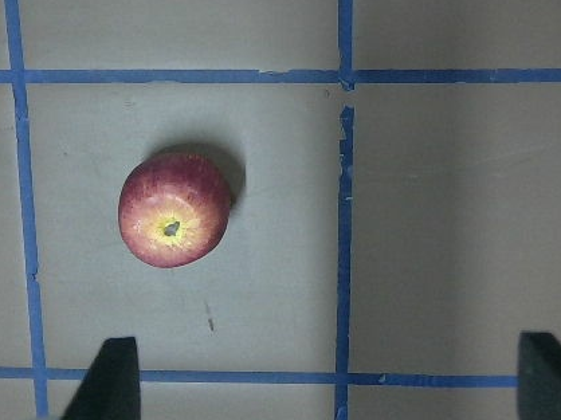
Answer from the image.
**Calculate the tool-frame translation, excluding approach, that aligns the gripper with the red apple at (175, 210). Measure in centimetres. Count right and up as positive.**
[-7.9, -2.4]

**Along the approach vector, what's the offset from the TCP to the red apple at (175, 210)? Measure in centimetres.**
23.8

